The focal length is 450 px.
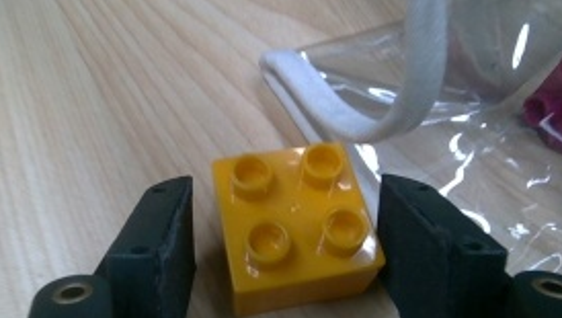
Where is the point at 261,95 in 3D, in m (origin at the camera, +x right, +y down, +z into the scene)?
(-0.006, -0.019, 0.138)

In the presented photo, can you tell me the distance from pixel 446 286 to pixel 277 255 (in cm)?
3.1

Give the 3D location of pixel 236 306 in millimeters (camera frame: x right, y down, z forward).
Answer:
(-9, 31, 93)

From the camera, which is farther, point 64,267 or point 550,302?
point 64,267

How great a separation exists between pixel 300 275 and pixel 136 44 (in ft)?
0.327

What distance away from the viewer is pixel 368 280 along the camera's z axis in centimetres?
8.6

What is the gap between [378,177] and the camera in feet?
0.399

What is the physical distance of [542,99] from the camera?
13.0 centimetres

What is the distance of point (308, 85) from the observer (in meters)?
0.124

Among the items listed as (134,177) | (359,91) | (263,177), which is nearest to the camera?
(263,177)

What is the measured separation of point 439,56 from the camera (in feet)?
0.271

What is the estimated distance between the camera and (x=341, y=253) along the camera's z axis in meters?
0.089

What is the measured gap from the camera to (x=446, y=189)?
0.122 metres

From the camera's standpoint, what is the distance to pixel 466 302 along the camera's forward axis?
6.9 cm

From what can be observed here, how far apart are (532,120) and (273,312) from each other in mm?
93

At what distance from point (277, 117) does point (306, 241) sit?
0.168 feet

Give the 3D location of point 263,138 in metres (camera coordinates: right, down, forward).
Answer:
(-0.005, -0.006, 0.129)

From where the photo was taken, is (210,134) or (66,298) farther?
(210,134)

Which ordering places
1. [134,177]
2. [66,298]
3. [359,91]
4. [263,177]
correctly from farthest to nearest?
[359,91]
[134,177]
[263,177]
[66,298]

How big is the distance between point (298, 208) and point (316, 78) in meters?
0.047

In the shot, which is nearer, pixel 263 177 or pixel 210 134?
pixel 263 177

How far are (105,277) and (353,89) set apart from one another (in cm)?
9.8

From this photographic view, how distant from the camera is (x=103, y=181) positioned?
0.117 m
